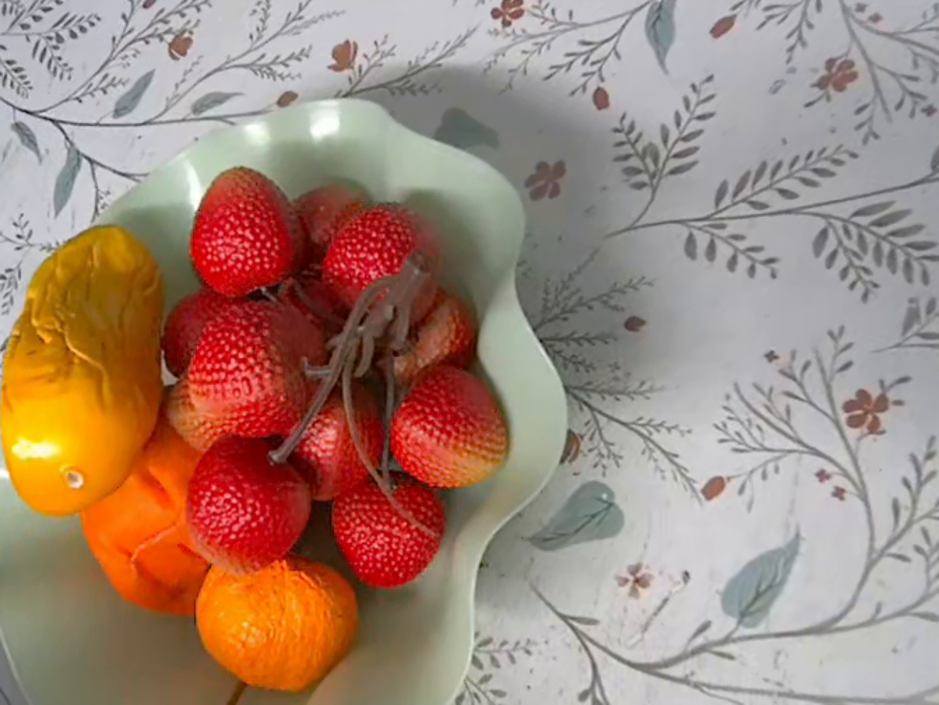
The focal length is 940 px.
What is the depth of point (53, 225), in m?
0.49
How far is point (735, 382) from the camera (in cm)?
31.1
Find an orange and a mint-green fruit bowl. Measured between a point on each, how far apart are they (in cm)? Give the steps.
Orange: pixel (281, 620), depth ≈ 30.0 cm
Mint-green fruit bowl: pixel (122, 679), depth ≈ 32.9 cm
Offset in the image plane ≈ 6.6 cm
Depth offset = 32.9 - 30.0 = 2.9 cm
Total distance = √(offset in the image plane² + depth offset²) = √(6.6² + 2.9²) = 7.2 cm
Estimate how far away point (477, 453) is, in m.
0.29
